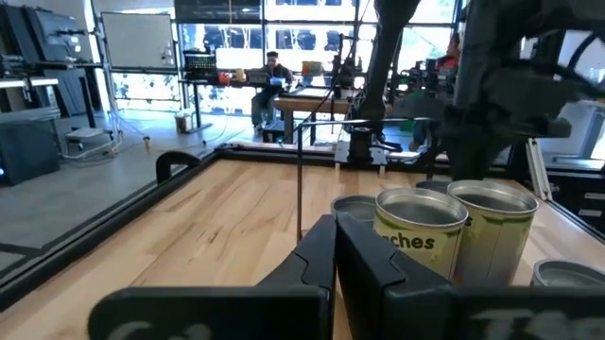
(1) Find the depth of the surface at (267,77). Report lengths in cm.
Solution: 360.6 cm.
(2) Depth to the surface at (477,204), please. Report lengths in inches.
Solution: 10.4 in.
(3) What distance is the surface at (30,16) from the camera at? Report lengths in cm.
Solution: 335.3 cm.
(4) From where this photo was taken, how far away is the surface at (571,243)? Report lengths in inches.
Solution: 18.1 in.
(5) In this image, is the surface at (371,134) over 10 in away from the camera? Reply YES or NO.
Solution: YES.
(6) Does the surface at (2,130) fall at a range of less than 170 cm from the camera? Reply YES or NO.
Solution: NO.
